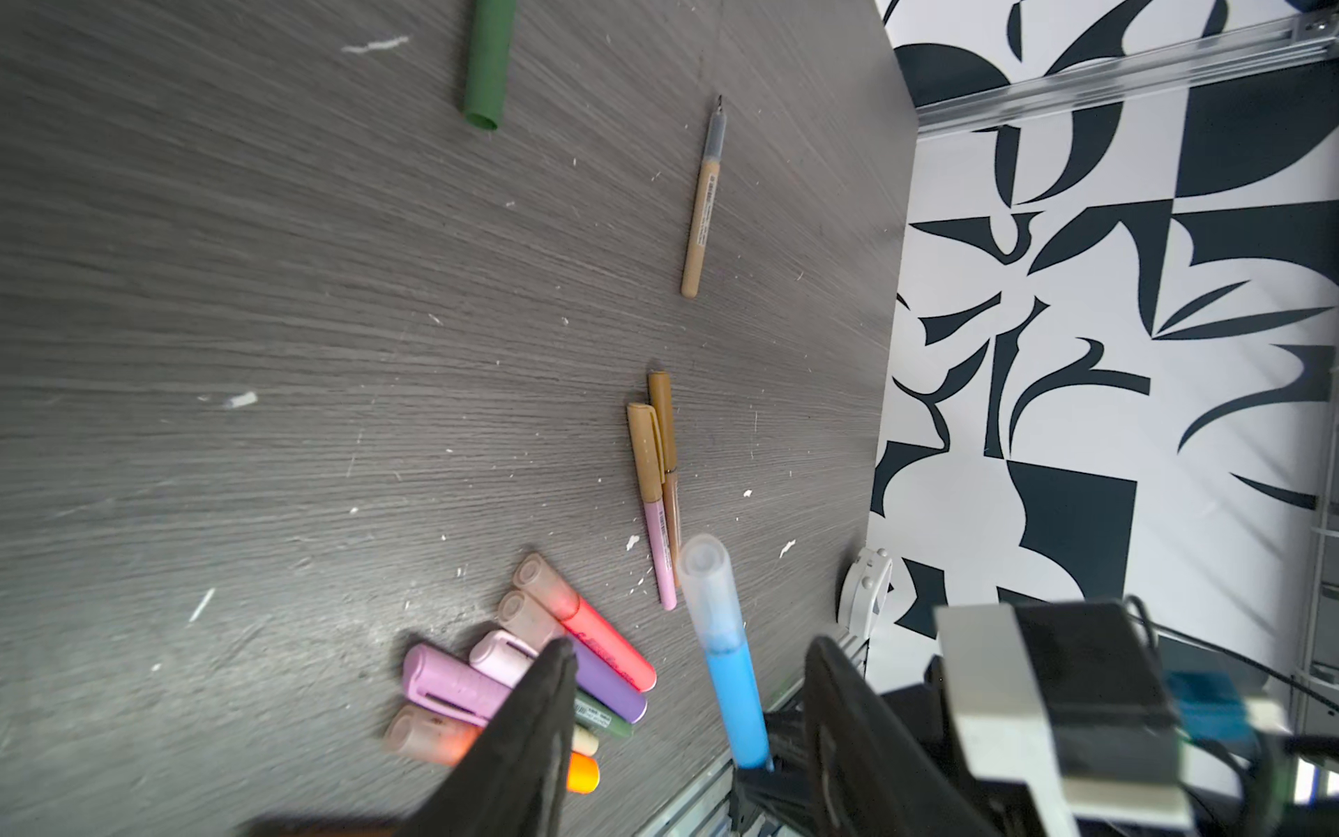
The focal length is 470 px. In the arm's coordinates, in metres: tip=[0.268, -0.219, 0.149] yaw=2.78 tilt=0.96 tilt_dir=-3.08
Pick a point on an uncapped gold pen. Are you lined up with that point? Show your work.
Uncapped gold pen: pixel (701, 210)
Spot straight below the gripper: (389, 515)
Error right in the picture ~ 0.180 m
Error up in the picture ~ 0.137 m
Picture right, in the arm's axes = (cos(yaw), sin(yaw)) = (cos(2.78), sin(2.78)) = (-0.935, 0.354)
Picture up, in the arm's axes = (-sin(yaw), cos(yaw)) = (-0.354, -0.935)
Move = error right * picture right + error up * picture up = 0.180 * (-0.935, 0.354) + 0.137 * (-0.354, -0.935) = (-0.217, -0.064) m
New position = tip + move = (0.268, -0.219) + (-0.217, -0.064) = (0.051, -0.283) m
Length of the move = sqrt((-0.217)**2 + (-0.064)**2) = 0.226 m
Lined up (within 0.02 m)? 0.226 >= 0.02, so no
